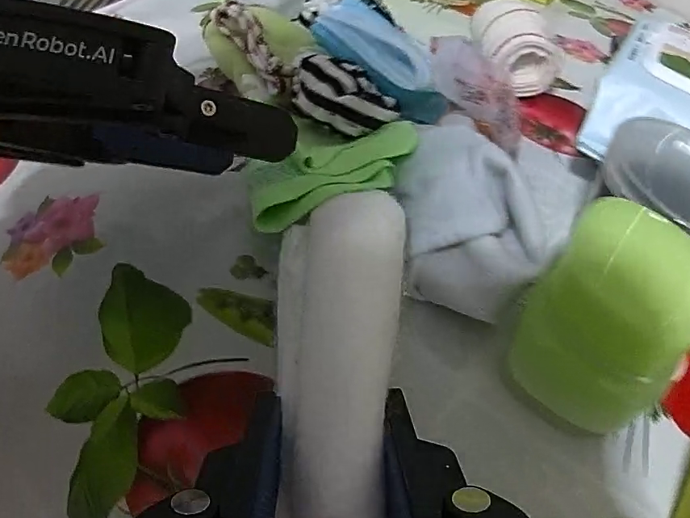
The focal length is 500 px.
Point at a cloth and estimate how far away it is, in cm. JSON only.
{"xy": [326, 166], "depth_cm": 17.9}
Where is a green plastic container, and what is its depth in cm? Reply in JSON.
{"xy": [608, 324], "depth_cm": 10.9}
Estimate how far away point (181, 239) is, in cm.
20.3
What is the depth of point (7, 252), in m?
0.202
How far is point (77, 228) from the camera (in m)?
0.210
